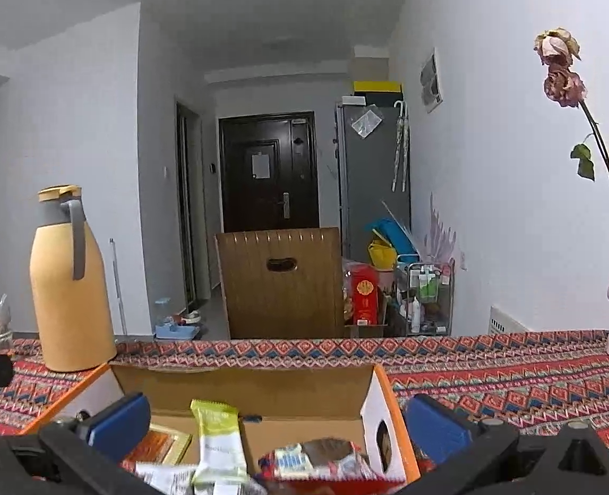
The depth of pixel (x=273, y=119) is 4.73m.
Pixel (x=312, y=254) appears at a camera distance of 1.24m.
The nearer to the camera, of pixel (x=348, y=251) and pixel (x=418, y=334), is pixel (x=418, y=334).
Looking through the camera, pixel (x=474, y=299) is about 1.70m away.
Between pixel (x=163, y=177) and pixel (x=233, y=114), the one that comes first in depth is pixel (x=163, y=177).
